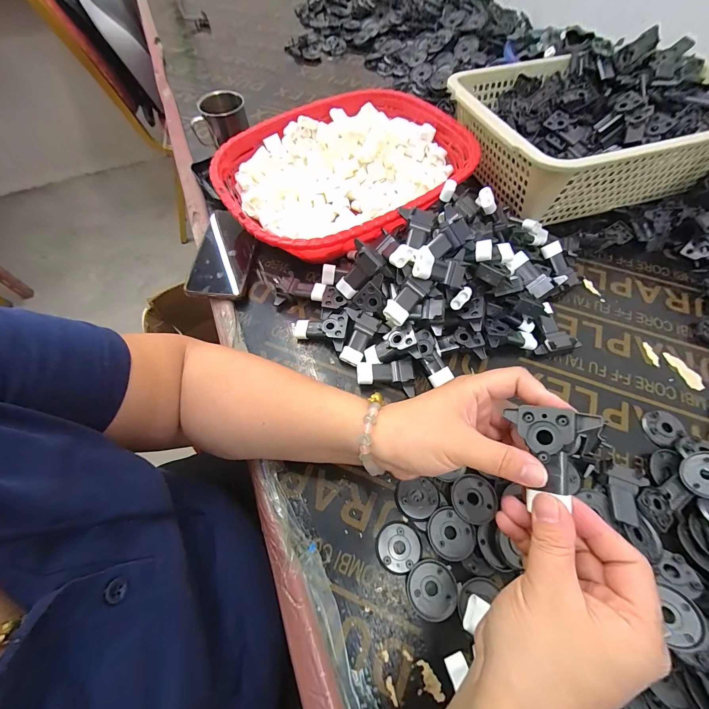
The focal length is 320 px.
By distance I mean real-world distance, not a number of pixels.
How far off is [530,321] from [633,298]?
0.165m

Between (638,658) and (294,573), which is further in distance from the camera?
(294,573)

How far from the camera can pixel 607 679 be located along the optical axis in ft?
0.520

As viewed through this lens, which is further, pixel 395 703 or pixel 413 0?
pixel 413 0

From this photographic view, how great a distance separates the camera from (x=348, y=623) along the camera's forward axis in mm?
274

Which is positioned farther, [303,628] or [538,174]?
[538,174]

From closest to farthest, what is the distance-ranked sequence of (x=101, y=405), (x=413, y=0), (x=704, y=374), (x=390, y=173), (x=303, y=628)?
1. (x=101, y=405)
2. (x=303, y=628)
3. (x=704, y=374)
4. (x=390, y=173)
5. (x=413, y=0)

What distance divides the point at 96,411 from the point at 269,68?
2.795 feet

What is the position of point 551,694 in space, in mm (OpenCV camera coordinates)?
(100, 173, 161)

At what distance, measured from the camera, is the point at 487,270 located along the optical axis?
36.3 cm

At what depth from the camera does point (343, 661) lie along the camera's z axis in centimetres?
26.2

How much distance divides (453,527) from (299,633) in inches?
6.27

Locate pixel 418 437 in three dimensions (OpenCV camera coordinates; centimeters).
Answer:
(4.6, 6.0, 22.7)

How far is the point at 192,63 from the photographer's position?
0.771m

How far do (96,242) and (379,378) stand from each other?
67.14 inches

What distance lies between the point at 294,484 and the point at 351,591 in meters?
0.107

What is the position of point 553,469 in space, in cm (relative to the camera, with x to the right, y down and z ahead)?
(13.2, 7.6, 21.1)

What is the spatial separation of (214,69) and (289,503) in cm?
94.3

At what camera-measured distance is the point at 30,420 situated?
195mm

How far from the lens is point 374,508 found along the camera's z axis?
12.41 inches

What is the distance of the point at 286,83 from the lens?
707 mm

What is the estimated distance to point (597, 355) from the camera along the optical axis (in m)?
0.389

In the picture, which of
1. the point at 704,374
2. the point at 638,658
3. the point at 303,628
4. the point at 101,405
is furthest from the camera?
the point at 704,374
